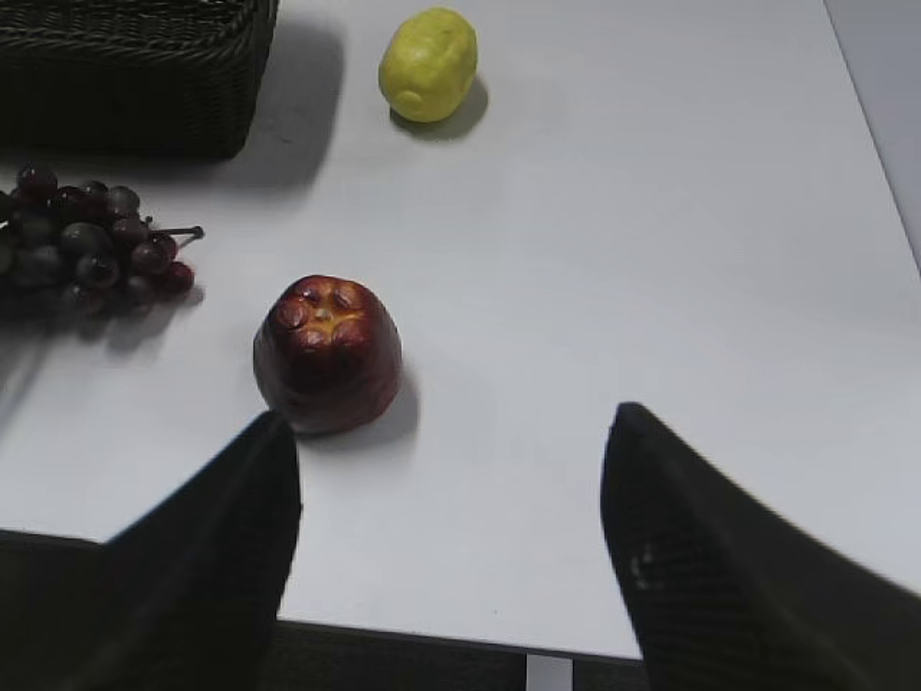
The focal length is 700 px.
how far do my fingers have to go to hit the basket seen at x=131, y=74, each way Answer: 18.6 centimetres left; 3.1 centimetres up; 34.9 centimetres forward
what is distance of the grape seen at x=87, y=246 to the camera Answer: 38.3 centimetres
How far left or right of the fingertips is the grape seen at x=87, y=246? Answer: 19.4 centimetres left
